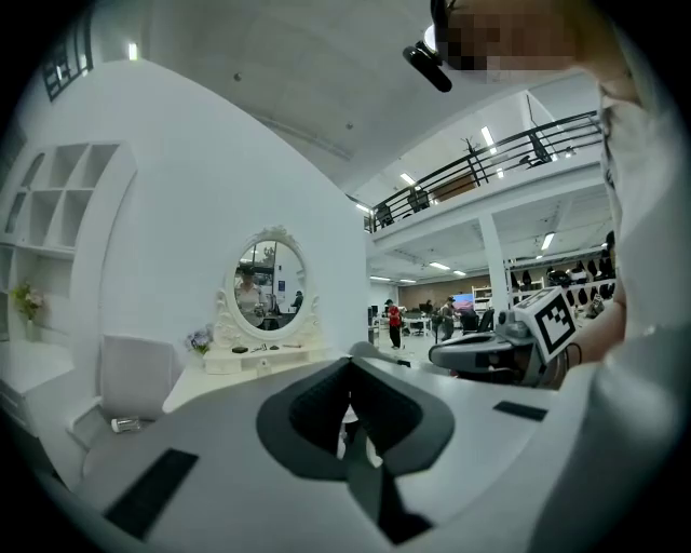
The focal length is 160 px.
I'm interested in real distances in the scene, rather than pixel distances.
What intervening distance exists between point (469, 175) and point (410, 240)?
5.186ft

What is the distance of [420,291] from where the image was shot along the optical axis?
17.532 feet

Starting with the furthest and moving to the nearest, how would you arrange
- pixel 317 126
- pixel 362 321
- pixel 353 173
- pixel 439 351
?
pixel 353 173, pixel 317 126, pixel 362 321, pixel 439 351

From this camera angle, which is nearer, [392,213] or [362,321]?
[362,321]

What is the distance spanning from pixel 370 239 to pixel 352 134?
257.2 cm

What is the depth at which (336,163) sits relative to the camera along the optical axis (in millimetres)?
3850

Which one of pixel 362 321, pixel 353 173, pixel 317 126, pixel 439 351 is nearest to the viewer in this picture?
pixel 439 351

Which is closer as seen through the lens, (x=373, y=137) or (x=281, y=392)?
(x=281, y=392)

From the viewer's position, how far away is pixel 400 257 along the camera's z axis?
12.851 feet

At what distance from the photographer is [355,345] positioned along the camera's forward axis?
1250 millimetres

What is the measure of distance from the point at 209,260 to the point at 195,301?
0.236 metres

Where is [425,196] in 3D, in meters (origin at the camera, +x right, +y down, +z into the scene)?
(1.649, -1.675, 2.932)

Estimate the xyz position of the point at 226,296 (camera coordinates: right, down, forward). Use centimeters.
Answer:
(-64.3, 10.1, 76.5)

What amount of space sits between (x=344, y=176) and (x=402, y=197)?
183.9 cm

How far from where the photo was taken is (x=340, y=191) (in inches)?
56.10

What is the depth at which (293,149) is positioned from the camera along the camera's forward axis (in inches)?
46.15

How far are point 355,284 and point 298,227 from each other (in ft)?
2.118

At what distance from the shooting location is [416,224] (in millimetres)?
2817

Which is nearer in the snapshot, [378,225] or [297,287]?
[297,287]

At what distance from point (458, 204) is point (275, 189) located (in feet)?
8.302

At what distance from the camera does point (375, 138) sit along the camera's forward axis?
10.205 feet

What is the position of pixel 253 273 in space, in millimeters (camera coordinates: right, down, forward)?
(-556, -24, 908)

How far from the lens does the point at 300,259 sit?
1078 millimetres
